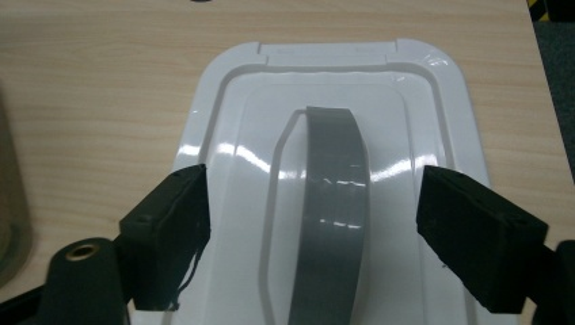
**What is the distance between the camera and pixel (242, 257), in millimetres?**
161 millimetres.

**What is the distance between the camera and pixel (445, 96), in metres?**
0.176 metres.

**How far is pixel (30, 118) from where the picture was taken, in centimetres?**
22.3 centimetres.

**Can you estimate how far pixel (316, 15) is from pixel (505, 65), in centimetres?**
13.7 centimetres.

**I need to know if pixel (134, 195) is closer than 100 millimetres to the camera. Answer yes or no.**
No.

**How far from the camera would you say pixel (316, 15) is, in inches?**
9.2 inches.

